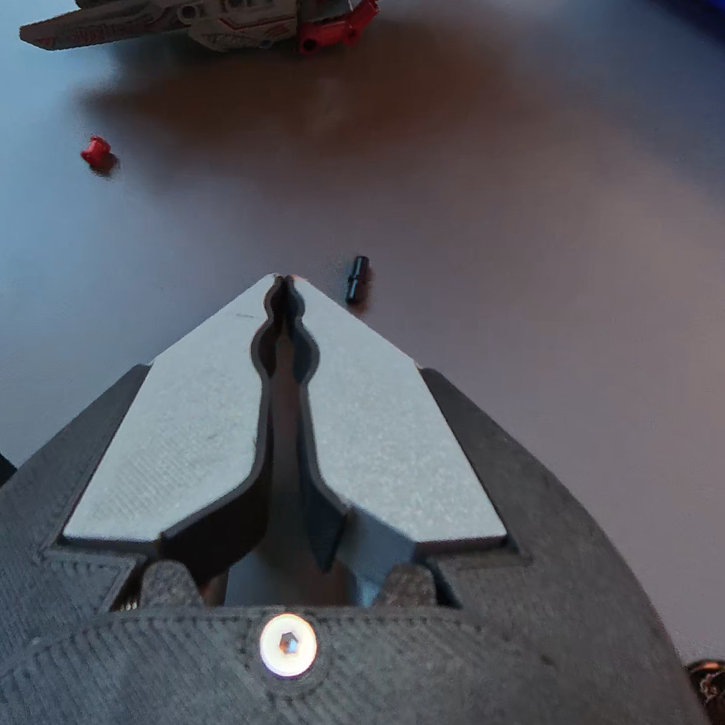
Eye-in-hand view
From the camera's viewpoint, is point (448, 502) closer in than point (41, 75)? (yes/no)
Yes.
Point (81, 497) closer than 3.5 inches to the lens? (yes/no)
Yes.
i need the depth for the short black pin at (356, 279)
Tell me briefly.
6.0 inches or so.
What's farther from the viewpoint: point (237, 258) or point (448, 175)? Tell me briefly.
Point (448, 175), by depth.
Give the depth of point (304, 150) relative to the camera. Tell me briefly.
That's 6.5 inches.
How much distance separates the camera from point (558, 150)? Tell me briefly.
The depth is 7.3 inches.
